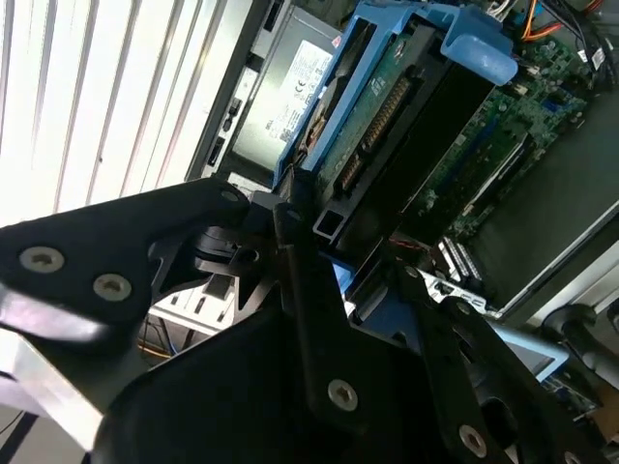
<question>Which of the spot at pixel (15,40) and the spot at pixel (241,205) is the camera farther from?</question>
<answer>The spot at pixel (15,40) is further away.</answer>
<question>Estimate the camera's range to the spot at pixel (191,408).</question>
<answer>5.8 cm or so.</answer>
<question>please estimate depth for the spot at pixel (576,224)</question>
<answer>I'd say 35.4 cm.</answer>
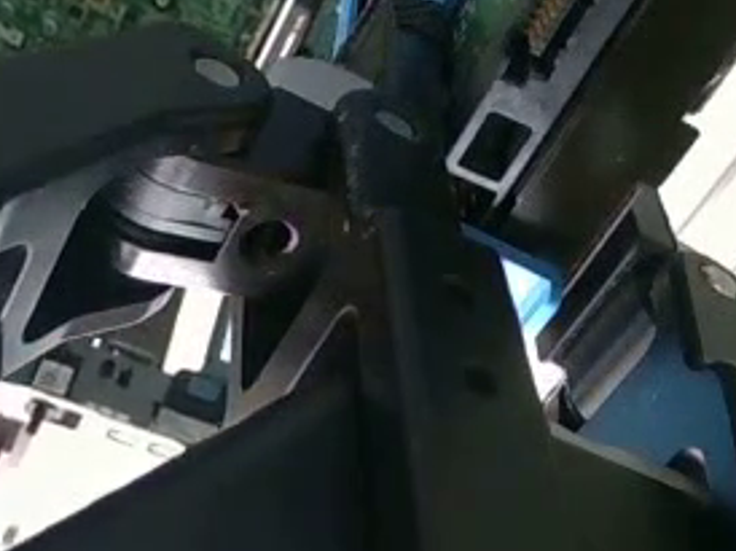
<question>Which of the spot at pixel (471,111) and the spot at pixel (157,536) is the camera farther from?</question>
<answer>The spot at pixel (471,111) is further away.</answer>
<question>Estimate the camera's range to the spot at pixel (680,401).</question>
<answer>10.6 cm or so.</answer>
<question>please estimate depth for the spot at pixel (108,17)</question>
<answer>I'd say 45.4 cm.</answer>
